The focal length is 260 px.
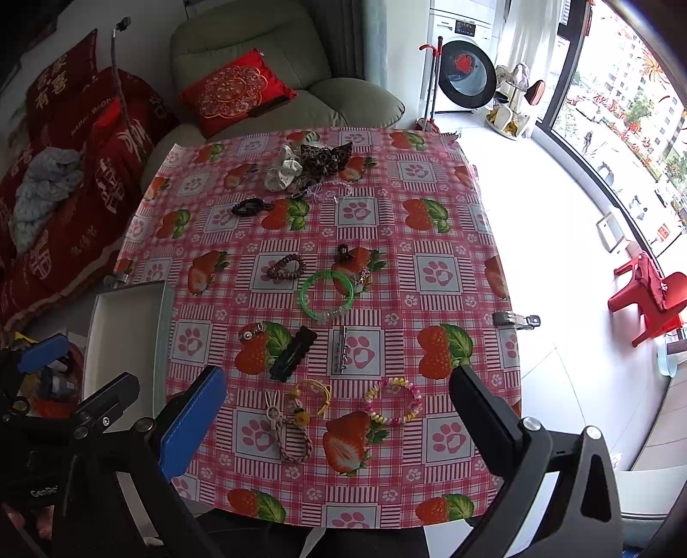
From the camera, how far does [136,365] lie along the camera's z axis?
34.5 centimetres

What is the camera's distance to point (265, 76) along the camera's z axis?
32.23 inches

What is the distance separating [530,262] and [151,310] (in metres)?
1.48

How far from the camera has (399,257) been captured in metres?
0.41

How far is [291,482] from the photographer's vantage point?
0.28 metres

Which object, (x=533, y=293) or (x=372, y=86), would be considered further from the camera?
(x=533, y=293)

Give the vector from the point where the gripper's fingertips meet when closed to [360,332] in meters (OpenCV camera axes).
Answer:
(0.031, 0.017, 0.232)

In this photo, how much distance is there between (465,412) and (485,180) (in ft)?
5.37

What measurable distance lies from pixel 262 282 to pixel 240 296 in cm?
4.1

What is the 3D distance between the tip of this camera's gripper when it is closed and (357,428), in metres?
0.23

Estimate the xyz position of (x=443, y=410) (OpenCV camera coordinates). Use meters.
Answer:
(0.143, 0.156, 0.308)

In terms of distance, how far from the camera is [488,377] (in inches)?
12.60

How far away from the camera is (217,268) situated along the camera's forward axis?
0.42m

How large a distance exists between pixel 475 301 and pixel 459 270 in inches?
2.26

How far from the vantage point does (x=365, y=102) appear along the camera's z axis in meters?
0.75

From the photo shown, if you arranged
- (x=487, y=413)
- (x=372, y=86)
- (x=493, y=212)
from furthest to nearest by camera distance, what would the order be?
(x=493, y=212) > (x=372, y=86) > (x=487, y=413)

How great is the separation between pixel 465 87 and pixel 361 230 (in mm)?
1729

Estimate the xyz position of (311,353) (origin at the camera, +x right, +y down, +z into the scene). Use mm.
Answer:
(-34, 82, 353)

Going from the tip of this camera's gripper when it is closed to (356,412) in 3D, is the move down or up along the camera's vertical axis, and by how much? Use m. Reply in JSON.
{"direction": "down", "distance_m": 0.116}

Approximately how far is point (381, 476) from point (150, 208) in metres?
0.72

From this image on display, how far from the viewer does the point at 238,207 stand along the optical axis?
467 mm

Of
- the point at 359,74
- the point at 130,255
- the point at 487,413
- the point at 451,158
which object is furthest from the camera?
the point at 359,74

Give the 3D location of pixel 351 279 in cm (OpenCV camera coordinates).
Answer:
(2.2, -2.1, 39.5)

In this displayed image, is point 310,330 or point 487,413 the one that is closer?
point 487,413

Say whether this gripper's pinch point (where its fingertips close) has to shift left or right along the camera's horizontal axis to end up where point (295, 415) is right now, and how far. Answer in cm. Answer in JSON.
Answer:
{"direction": "left", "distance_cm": 5.4}

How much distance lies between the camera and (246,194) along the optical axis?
491mm

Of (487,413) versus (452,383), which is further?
(452,383)
